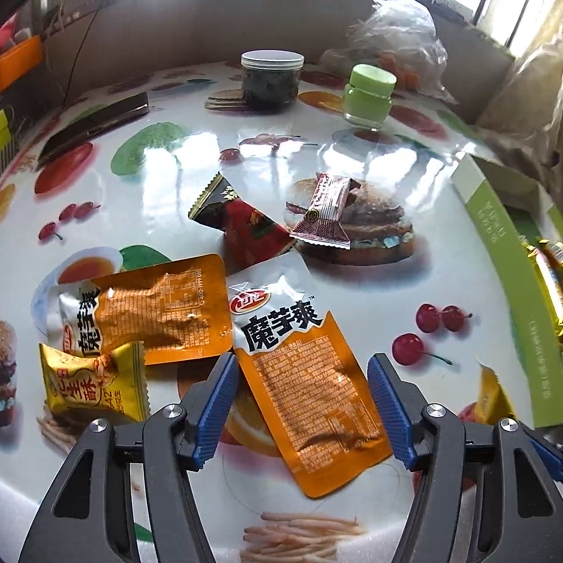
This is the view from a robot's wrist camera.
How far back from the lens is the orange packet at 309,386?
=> From the lens, the orange packet at 309,386 is about 12.1 centimeters away.
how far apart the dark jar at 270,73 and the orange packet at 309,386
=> As the crow flies, the dark jar at 270,73 to the orange packet at 309,386 is 29.4 centimeters.
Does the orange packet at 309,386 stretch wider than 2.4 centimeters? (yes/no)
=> yes
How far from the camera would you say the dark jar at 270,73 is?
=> The image puts the dark jar at 270,73 at a depth of 21.3 centimeters.
